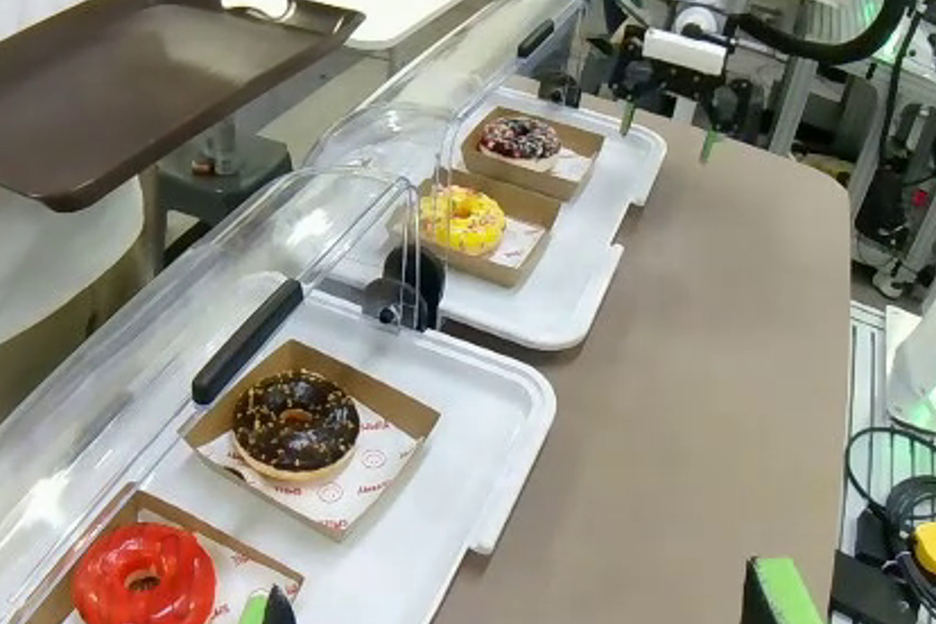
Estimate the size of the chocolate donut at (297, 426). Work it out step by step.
Actual size: about 9.0 cm
Opposite edges: (234, 426), (358, 426)
Size in pixels = 358 - 234 = 124 px
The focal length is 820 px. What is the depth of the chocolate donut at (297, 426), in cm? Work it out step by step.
Depth = focal length * actual size / size in pixels = 820 * 9.0 / 124 = 59.5 cm
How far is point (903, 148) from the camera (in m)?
2.579
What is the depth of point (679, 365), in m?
0.719
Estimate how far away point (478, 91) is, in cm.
65.3
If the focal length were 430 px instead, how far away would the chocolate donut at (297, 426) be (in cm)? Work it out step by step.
Depth = focal length * actual size / size in pixels = 430 * 9.0 / 124 = 31.2 cm
